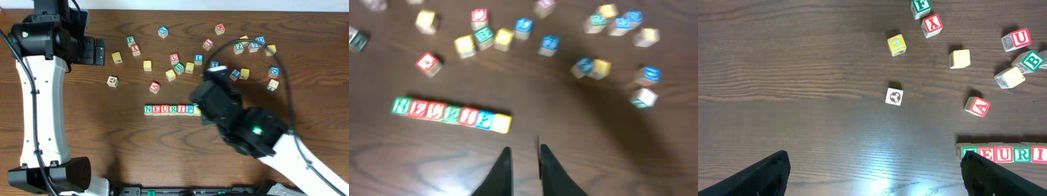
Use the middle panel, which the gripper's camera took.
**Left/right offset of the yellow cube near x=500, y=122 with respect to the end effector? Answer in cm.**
left: 4.0 centimeters

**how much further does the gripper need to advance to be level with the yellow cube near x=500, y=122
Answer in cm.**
roughly 20.7 centimeters

